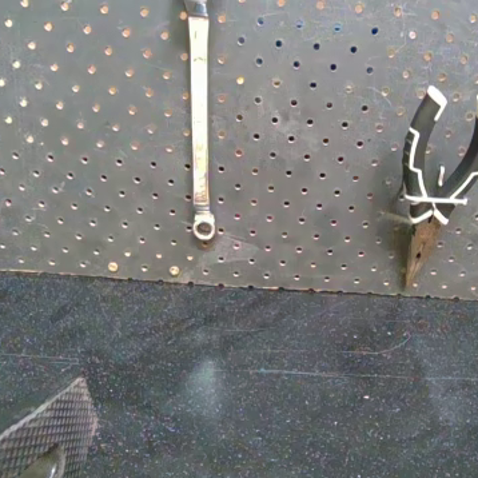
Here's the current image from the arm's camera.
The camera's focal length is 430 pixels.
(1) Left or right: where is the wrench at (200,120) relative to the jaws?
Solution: left
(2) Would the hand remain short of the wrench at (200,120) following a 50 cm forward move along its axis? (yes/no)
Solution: no
